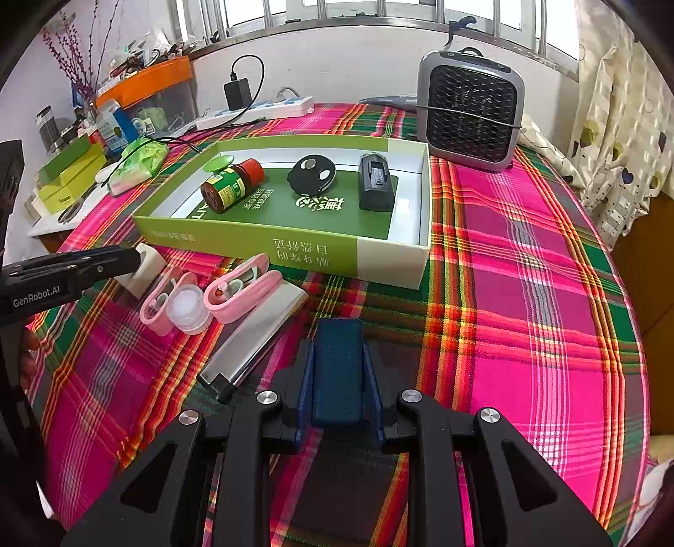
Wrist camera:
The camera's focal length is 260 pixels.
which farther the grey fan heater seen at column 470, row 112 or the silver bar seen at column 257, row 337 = grey fan heater
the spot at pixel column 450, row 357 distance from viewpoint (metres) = 0.121
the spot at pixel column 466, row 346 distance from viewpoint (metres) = 0.124
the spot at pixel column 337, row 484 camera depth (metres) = 0.088
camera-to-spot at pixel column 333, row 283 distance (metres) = 0.156
